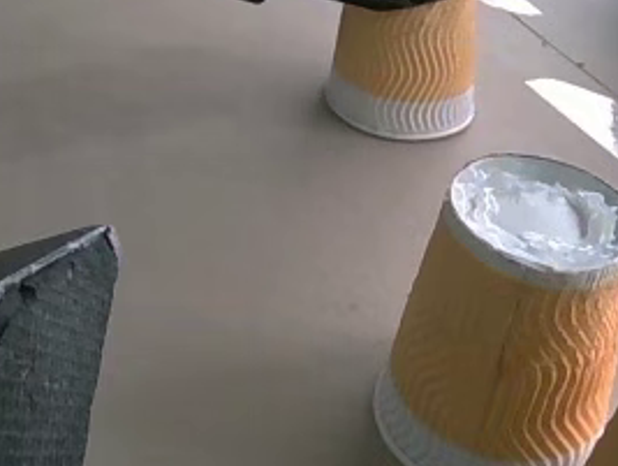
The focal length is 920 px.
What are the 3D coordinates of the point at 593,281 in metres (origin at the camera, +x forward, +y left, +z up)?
(0.232, -0.073, -0.012)

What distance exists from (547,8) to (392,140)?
0.180 meters

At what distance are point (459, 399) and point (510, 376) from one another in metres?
0.018

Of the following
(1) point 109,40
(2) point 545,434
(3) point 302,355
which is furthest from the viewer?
(1) point 109,40

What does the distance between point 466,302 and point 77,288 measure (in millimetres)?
169

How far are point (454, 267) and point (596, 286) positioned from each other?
3.7 centimetres

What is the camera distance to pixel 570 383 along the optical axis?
249mm

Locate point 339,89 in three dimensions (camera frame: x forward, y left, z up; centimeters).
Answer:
(42.4, -1.4, 6.7)

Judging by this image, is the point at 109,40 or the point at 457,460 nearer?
the point at 457,460

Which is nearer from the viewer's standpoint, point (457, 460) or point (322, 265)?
point (457, 460)

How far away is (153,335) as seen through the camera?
0.319 m

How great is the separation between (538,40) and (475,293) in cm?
29.8

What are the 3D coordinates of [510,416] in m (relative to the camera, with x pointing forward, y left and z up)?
(0.255, -0.056, -0.050)

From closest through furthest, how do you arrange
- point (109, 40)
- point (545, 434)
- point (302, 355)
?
point (545, 434) → point (302, 355) → point (109, 40)

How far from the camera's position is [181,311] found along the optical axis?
12.91 inches

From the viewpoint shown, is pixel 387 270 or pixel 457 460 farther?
pixel 387 270

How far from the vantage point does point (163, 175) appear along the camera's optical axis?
15.21 inches

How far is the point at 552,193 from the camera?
0.837 ft

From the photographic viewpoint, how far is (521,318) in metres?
0.239

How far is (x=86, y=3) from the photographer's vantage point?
500 mm

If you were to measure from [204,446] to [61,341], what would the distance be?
0.677 feet

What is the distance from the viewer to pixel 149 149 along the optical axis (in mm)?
400

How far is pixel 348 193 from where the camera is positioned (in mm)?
384
